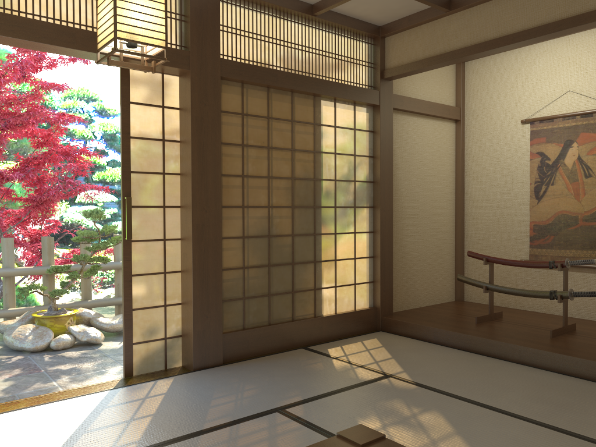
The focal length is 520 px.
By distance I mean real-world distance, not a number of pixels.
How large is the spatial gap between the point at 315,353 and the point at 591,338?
7.41 ft

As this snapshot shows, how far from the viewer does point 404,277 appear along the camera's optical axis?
5.46 metres

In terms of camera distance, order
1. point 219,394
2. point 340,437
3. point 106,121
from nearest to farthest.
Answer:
point 340,437 → point 219,394 → point 106,121

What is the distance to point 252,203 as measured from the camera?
4.26m

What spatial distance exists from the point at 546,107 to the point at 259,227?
322cm

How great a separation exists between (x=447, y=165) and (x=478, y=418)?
11.5ft

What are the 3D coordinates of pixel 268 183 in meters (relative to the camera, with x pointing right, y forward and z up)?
(-0.25, 4.35, 0.34)

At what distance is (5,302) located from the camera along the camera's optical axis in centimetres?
553

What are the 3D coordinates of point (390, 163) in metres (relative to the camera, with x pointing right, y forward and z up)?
(0.92, 5.17, 0.60)

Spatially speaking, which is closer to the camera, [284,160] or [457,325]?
[284,160]

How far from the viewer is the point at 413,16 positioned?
4736 mm

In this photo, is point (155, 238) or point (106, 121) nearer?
point (155, 238)

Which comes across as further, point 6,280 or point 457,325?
point 6,280

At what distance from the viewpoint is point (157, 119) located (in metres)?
3.85

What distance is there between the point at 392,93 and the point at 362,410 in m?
3.26

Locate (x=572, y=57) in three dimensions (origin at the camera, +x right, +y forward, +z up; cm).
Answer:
(267, 502, 161)

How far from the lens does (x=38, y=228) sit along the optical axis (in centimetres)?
903

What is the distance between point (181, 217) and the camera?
394 centimetres

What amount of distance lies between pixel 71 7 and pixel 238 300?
2.41m

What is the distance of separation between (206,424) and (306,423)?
55 cm

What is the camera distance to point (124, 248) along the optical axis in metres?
3.70

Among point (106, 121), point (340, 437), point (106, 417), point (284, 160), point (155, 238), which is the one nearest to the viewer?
point (340, 437)

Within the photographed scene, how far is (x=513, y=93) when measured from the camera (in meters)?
5.50
